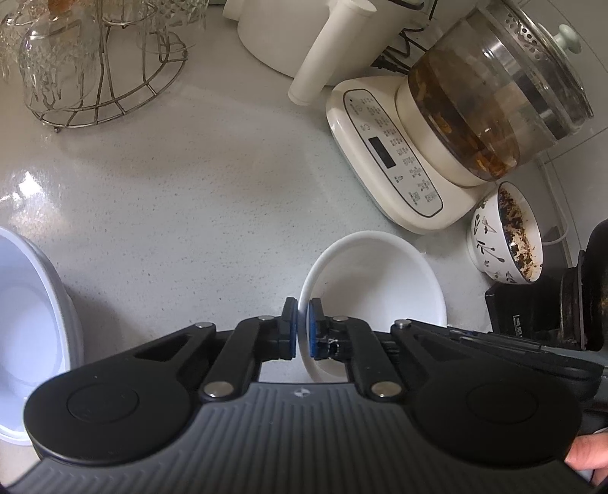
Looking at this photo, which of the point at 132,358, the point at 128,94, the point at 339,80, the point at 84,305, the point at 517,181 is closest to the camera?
the point at 132,358

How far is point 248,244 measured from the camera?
20.0 cm

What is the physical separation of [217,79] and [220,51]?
47 millimetres

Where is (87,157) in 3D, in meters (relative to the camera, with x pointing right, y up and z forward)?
(-0.167, 0.063, 0.166)

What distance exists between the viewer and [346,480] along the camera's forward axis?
34 mm

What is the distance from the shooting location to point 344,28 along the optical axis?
6.19 inches

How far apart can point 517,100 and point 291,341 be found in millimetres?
244

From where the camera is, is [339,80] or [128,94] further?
[339,80]

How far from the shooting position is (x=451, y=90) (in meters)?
0.203

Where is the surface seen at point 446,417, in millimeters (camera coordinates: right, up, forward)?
(30, -37, 46)

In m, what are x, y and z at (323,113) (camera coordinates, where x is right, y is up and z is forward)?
(0.019, 0.126, 0.266)

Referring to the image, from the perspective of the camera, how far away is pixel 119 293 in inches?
6.09

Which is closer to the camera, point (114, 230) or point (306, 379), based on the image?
point (114, 230)

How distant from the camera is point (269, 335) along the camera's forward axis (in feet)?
0.336

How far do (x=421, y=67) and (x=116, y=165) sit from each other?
0.283m

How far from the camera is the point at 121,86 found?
0.186 m

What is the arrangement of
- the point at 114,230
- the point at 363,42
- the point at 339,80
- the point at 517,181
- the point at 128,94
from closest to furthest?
the point at 114,230 < the point at 128,94 < the point at 363,42 < the point at 339,80 < the point at 517,181

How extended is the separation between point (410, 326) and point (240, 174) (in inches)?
6.48

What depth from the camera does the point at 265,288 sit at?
0.196 m

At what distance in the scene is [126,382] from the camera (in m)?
0.054

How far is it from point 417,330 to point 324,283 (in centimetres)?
9.3

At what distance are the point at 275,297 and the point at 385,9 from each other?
0.249m

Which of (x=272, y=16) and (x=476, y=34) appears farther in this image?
(x=272, y=16)
